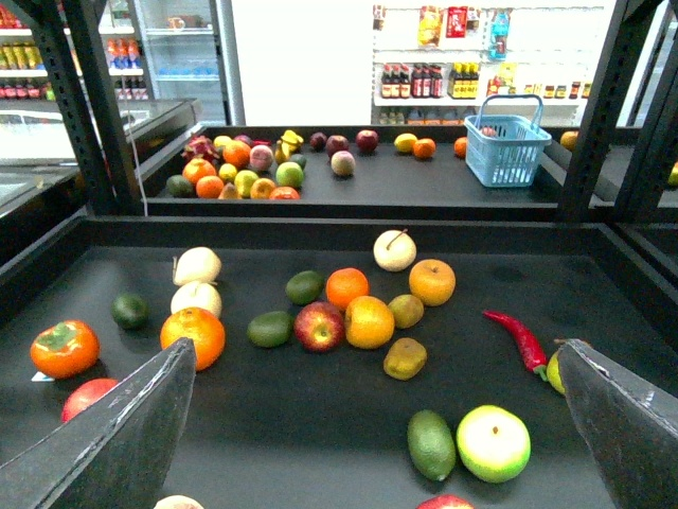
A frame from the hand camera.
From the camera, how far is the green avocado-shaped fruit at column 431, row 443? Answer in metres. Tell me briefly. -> 0.503 m or so.
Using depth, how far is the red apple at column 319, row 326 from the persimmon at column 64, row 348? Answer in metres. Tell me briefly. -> Roughly 0.381 m.
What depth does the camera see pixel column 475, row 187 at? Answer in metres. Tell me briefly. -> Somewhere near 1.384 m.
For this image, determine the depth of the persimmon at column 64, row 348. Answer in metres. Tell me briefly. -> The depth is 0.621 m.
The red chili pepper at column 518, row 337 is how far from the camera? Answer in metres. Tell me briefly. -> About 0.705 m from the camera.
